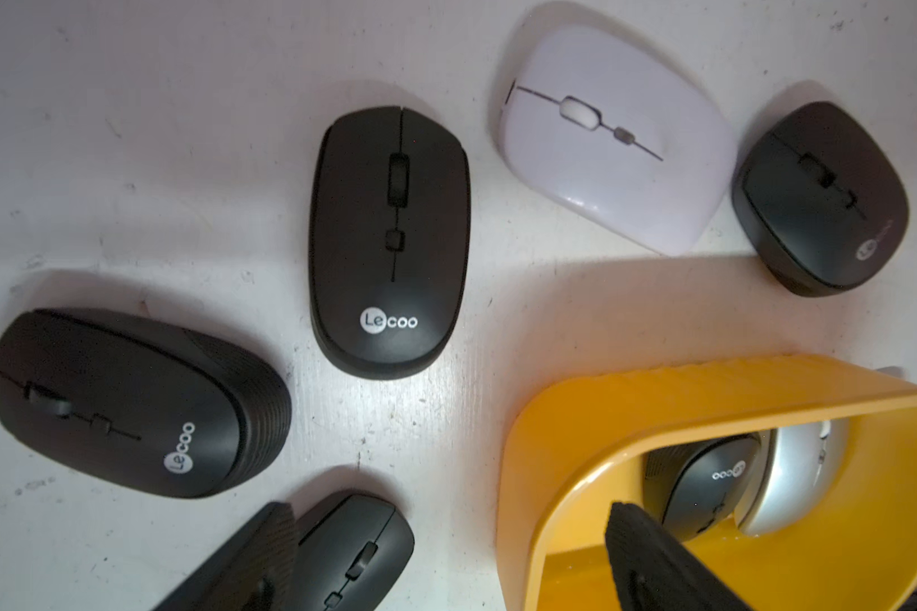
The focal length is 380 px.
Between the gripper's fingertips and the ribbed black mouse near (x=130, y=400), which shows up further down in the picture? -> In the picture, the gripper's fingertips appear further down.
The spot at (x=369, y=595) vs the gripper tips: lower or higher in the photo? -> In the photo, the spot at (x=369, y=595) appears lower than the gripper tips.
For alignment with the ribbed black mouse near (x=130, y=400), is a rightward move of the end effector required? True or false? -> false
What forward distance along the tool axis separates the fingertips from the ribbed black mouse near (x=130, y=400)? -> 3.9 centimeters or so.
